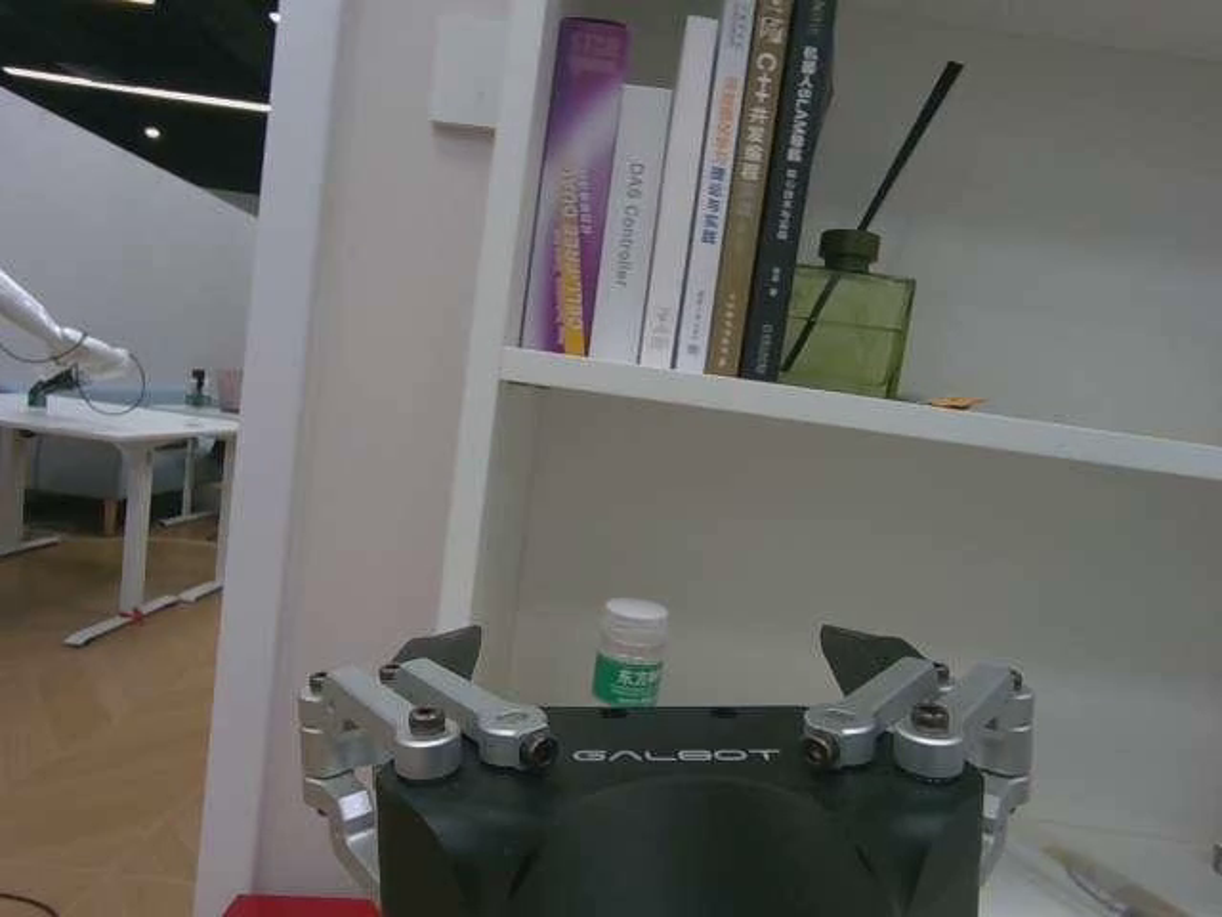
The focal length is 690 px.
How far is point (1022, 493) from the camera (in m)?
0.567
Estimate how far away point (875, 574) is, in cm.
57.3
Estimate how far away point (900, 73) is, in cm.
54.4
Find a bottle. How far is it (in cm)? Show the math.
Position in the image: (634, 621)
Opposite edges: (598, 649), (661, 657)
Apparent span = √((661 - 598)² + (657 - 649)²) = 64 px
Physical span ≈ 3.5 cm
Distance from the camera = focal length × physical span / apparent span = 690 × 3.5 / 64 = 37.7 cm
